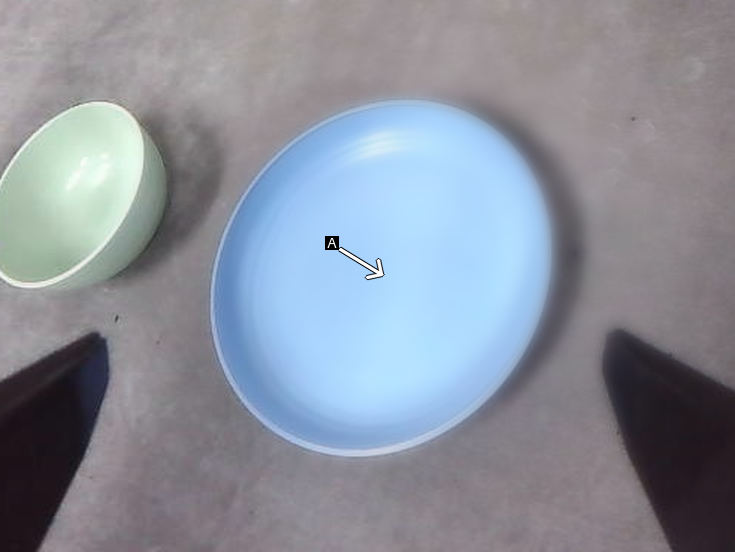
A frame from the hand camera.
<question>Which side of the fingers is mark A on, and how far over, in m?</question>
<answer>right by 0.014 m</answer>
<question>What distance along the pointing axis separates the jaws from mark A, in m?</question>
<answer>0.232 m</answer>
